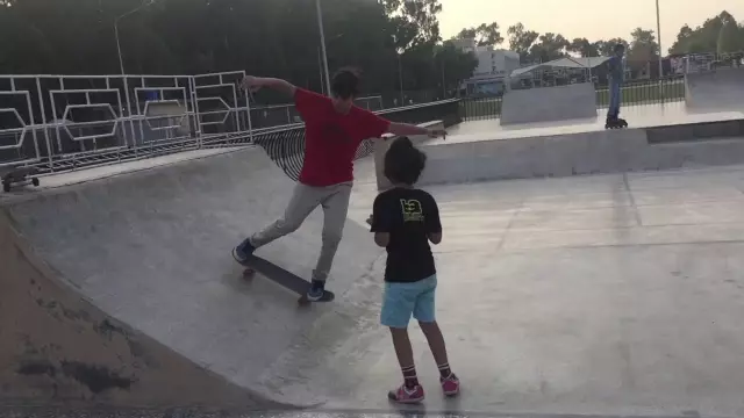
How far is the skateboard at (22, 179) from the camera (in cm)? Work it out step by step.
Opposite edges: (1, 183), (37, 176)
Real size ≈ 26.3 cm
Size in pixels = √((37 - 1)² + (183 - 176)²) = 37 px
Focal length ≈ 670 px
Distance = focal length × real size / size in pixels = 670 × 26.3 / 37 = 476.2 cm
